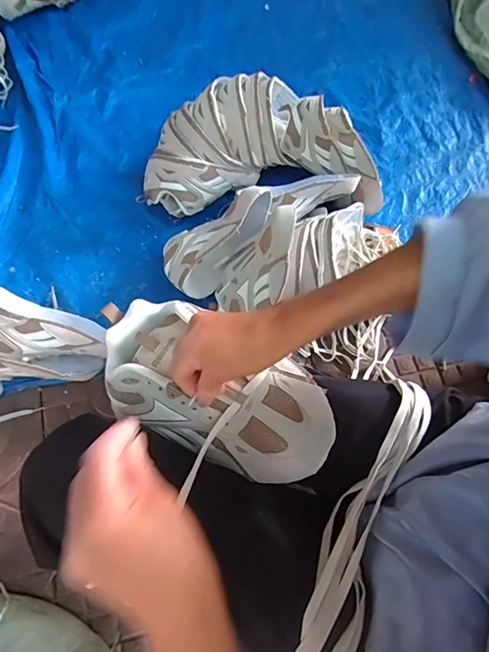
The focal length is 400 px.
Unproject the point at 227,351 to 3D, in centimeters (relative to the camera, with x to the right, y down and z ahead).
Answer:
(-1.3, 1.9, 30.9)

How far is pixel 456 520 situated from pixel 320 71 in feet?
3.443

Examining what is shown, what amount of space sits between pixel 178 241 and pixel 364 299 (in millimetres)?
481

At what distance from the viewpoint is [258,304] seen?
2.276 feet

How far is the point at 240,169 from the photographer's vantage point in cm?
80.7

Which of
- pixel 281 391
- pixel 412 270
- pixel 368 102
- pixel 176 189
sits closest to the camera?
pixel 412 270

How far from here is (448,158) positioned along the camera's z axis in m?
0.977

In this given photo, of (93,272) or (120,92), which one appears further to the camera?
(120,92)

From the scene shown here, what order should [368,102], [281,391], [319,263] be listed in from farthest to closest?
[368,102]
[319,263]
[281,391]

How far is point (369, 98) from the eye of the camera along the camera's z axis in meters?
1.003

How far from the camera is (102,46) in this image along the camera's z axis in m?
1.013

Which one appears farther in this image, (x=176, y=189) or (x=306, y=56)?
(x=306, y=56)

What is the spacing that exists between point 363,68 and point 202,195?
2.034 ft

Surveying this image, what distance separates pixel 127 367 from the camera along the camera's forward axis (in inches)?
14.64

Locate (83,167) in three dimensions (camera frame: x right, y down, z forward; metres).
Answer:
(-0.353, -0.346, 0.884)

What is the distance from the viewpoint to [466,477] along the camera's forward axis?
12.54 inches

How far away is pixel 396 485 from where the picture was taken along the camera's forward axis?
1.216 feet

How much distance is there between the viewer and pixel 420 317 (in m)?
0.343

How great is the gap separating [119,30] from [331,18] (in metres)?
0.549

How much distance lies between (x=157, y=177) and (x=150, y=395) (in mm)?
533

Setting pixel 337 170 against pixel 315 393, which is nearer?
pixel 315 393

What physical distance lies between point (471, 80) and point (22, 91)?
110.1 cm

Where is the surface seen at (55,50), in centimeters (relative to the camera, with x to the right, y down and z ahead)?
(-46.7, -68.5, 100.4)
